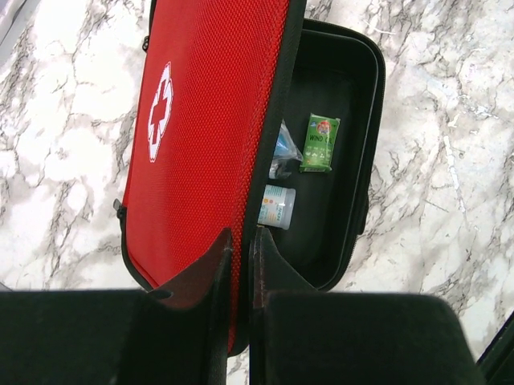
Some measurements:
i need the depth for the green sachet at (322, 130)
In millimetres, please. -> I'd say 349 millimetres.
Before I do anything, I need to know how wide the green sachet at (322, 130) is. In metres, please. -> About 0.031 metres across.
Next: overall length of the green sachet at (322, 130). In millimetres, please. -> I make the green sachet at (322, 130) about 61 millimetres.
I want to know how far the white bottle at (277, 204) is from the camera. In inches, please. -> Somewhere near 12.9 inches.
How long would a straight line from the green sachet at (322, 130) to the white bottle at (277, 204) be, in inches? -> Around 3.9 inches, point to point.
